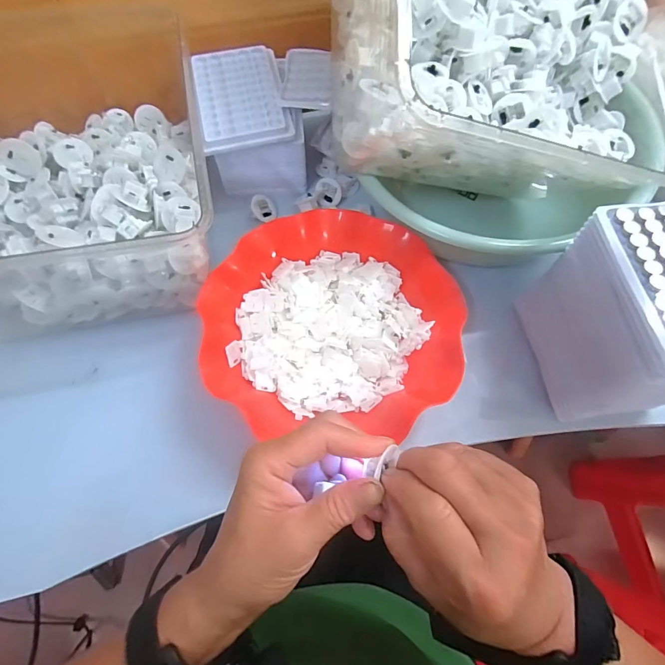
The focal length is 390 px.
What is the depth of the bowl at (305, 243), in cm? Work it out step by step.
Endpoints: (197, 314), (468, 314)
True size ≈ 25.6 cm
Size in the image = 468 - 197 = 271 px
Depth = focal length × true size / size in the image = 390 × 25.6 / 271 = 36.8 cm
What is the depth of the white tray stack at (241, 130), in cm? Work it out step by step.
Endpoints: (243, 47), (266, 194)
True size ≈ 17.0 cm
Size in the image = √((266 - 243)² + (194 - 47)²) = 149 px
Depth = focal length × true size / size in the image = 390 × 17.0 / 149 = 44.5 cm
